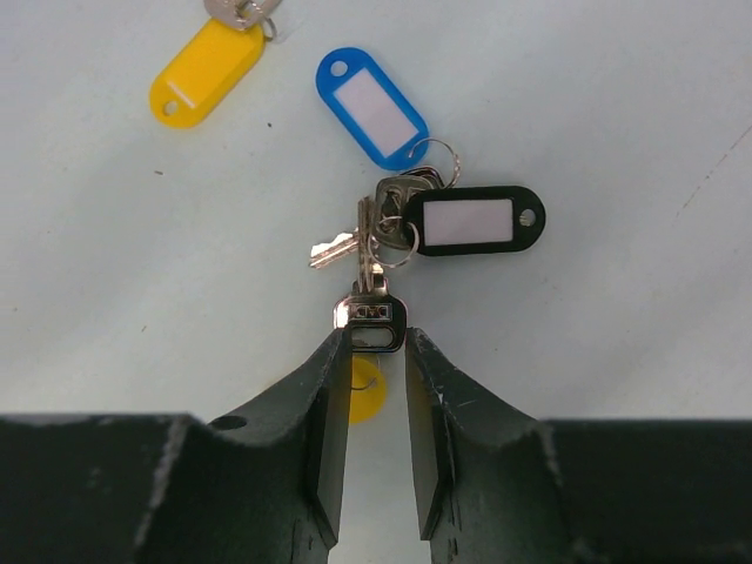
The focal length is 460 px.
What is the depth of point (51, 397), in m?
0.165
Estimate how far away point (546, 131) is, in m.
0.156
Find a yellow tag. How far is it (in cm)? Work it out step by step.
Location: (209, 65)
Edge pixels: (159, 120), (241, 31)
Apparent size = √((241 − 159)² + (120 − 31)²) = 121 px
Real size ≈ 4.2 cm
Depth = focal length × real size / apparent size = 460 × 4.2 / 121 = 16.0 cm
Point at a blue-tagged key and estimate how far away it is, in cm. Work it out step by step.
Location: (354, 85)
Edge pixels: (327, 55), (416, 162)
Apparent size = √((416 − 327)² + (162 − 55)²) = 139 px
Real size ≈ 4.8 cm
Depth = focal length × real size / apparent size = 460 × 4.8 / 139 = 15.9 cm
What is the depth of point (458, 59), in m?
0.156
